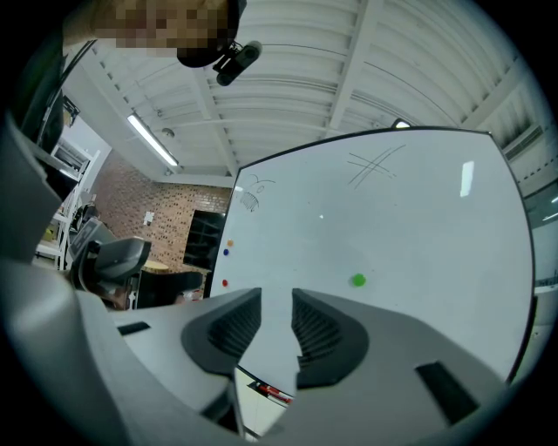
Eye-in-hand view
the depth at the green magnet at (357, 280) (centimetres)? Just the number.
28.3
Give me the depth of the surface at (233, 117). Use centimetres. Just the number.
154.8
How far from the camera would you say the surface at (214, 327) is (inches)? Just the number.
2.0
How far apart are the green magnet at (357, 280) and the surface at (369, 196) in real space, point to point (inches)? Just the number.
9.0
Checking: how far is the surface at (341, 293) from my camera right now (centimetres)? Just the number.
29.4
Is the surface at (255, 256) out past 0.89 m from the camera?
Nope.
